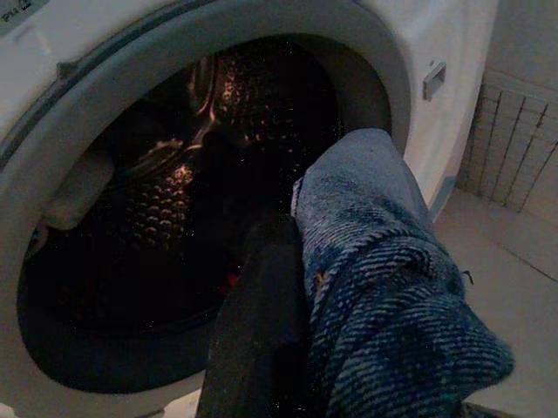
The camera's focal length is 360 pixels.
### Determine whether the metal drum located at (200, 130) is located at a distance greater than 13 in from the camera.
yes

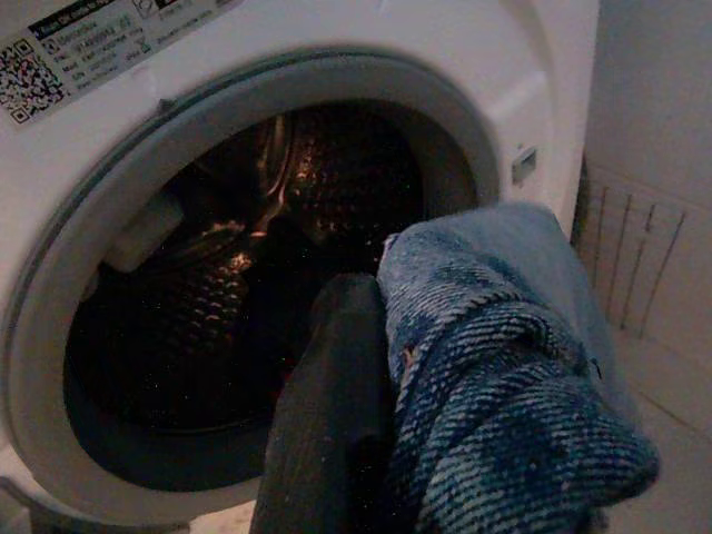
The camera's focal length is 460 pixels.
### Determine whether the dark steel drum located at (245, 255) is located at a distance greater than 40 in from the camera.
no

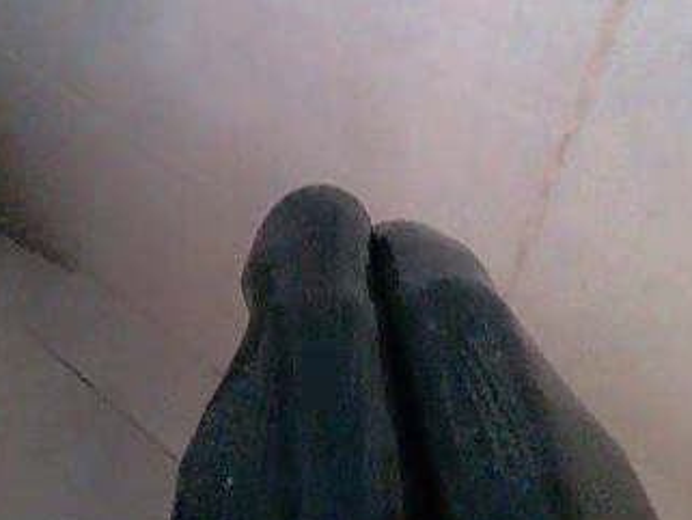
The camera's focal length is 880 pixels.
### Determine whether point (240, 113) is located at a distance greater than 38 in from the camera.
no

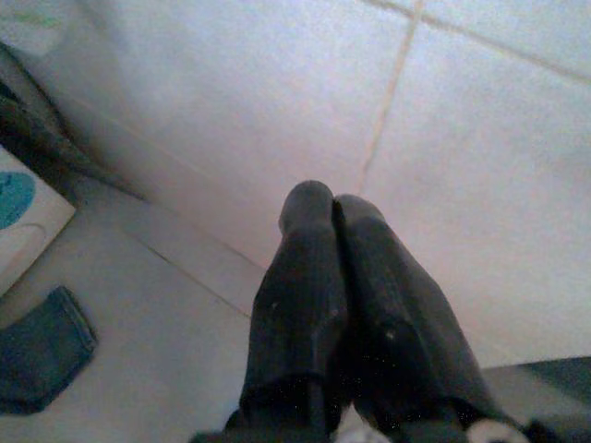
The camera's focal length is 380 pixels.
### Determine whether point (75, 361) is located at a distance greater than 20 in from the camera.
yes

